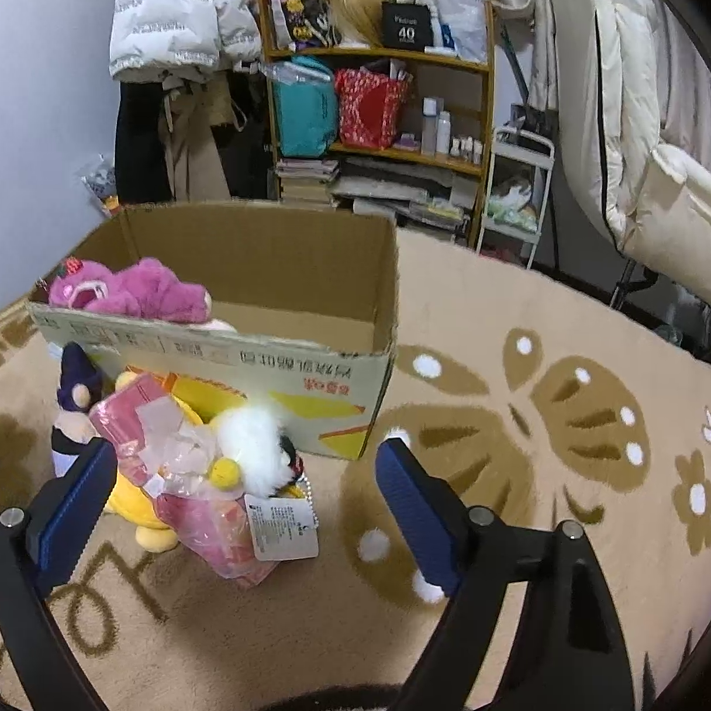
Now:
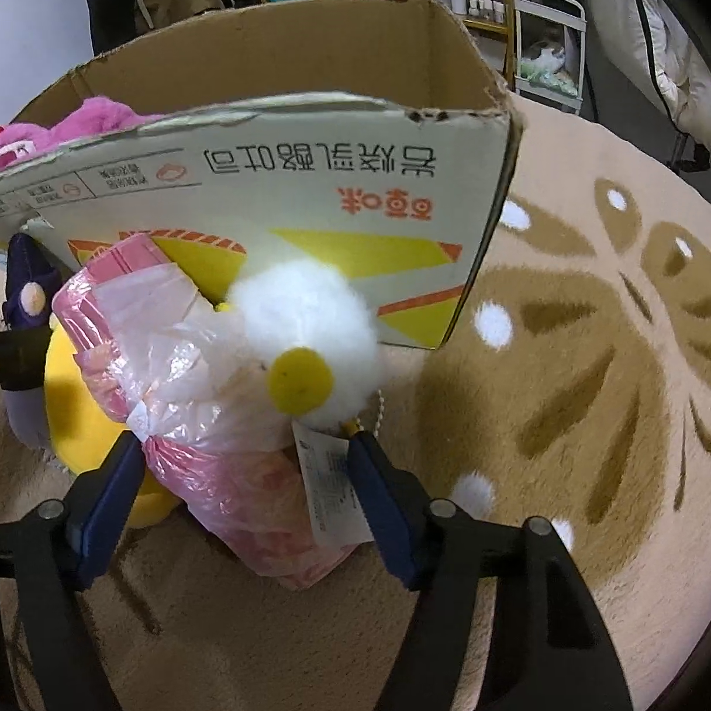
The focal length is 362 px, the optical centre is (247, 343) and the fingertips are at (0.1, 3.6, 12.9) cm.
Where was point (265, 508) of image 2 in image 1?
[227, 532]
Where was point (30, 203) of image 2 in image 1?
[110, 337]
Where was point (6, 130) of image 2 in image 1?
[85, 267]
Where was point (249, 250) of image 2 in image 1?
[249, 397]
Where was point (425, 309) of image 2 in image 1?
[346, 436]
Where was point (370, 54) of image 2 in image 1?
[340, 255]
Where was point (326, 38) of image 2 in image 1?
[311, 240]
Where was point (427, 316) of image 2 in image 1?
[347, 440]
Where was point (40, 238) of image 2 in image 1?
[97, 355]
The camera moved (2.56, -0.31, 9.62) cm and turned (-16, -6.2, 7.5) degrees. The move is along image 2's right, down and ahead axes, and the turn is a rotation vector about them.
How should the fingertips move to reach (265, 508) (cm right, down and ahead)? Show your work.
Match in image 1: (227, 532)
Lens distortion: too large to triangulate
Estimated depth ≈ 10.4 cm
Right of the camera ≈ 0.6 cm
Down from the camera ≈ 5.1 cm
Offset = (right, down, depth) − fingertips = (0.6, 5.1, 10.4) − (0.1, 3.6, 12.9) = (0.5, 1.5, -2.5) cm
Would the fingertips close on that exact spot? maybe
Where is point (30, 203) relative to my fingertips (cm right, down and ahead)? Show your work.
Match in image 1: (110, 337)
Lens distortion: too large to triangulate
Estimated depth ≈ 11.9 cm
Right of the camera ≈ -8.8 cm
Down from the camera ≈ -5.7 cm
Offset = (right, down, depth) − fingertips = (-8.8, -5.7, 11.9) − (0.1, 3.6, 12.9) = (-8.9, -9.3, -1.0) cm
Would the fingertips close on that exact spot? no
